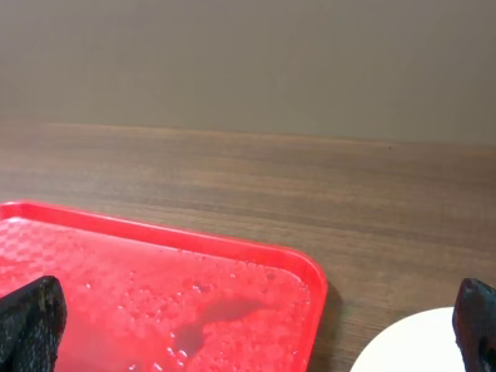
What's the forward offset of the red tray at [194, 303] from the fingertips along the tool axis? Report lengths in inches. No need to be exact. 7 inches
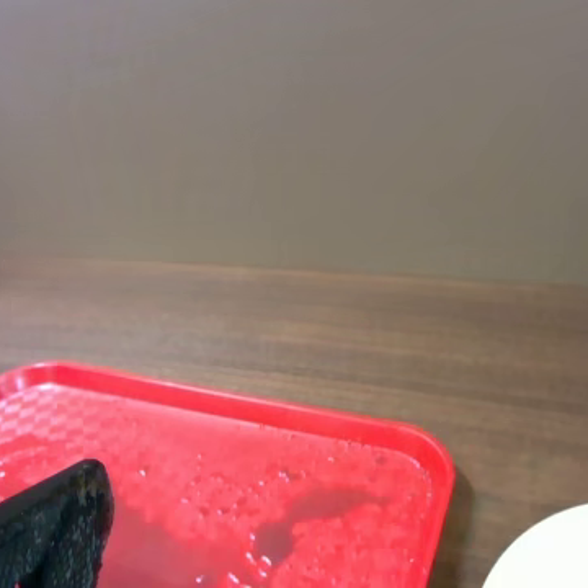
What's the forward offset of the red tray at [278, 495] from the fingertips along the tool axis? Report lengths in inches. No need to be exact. 7 inches
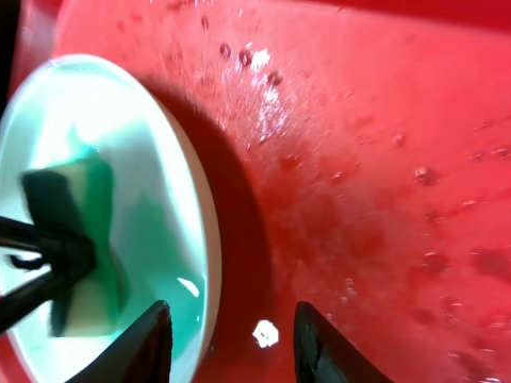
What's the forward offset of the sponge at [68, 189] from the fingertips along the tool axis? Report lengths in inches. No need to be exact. 3 inches
